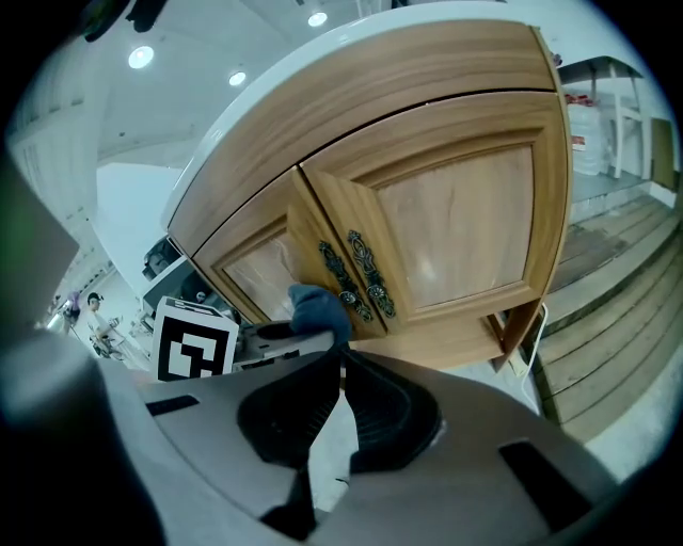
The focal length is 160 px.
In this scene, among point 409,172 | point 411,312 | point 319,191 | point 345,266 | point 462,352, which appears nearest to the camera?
point 409,172

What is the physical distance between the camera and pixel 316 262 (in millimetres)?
196

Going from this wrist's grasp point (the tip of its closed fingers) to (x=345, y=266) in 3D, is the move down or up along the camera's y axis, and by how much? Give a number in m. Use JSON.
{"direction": "up", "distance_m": 0.061}

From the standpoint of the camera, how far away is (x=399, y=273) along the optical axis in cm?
18.7

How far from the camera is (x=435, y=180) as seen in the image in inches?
4.80

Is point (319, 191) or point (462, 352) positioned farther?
point (462, 352)

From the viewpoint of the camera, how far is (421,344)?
45.3cm

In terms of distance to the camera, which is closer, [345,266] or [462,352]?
[345,266]

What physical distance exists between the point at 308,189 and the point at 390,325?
222 mm

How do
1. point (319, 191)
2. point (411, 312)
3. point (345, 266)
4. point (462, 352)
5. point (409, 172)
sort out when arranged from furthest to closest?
point (462, 352) > point (411, 312) > point (345, 266) > point (319, 191) > point (409, 172)

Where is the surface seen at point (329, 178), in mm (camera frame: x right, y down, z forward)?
(-12, -84, 132)

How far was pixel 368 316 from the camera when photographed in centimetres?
23.2

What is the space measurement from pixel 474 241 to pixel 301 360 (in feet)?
0.658

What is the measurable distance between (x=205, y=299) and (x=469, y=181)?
2.540 metres

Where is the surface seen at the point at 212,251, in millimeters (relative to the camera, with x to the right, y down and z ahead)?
(-206, -34, 214)

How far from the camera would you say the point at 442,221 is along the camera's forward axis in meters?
0.144

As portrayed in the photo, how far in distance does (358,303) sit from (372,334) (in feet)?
0.273

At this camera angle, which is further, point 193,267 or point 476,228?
point 193,267

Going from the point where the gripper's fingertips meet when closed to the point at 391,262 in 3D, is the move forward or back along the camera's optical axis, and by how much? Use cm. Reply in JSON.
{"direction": "forward", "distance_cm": 7.2}

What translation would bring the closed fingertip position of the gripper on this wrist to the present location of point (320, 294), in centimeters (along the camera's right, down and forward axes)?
(-2.2, -2.4, 9.9)

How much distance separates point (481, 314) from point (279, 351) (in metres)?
0.285

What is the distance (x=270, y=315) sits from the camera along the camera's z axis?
30.0cm

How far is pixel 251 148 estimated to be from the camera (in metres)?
0.121

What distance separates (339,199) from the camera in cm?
14.3

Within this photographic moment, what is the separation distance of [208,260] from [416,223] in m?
0.317

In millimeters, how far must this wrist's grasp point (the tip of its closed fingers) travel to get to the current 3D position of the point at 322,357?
12

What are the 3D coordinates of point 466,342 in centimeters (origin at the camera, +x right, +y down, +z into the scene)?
(36.7, 20.8, 38.7)
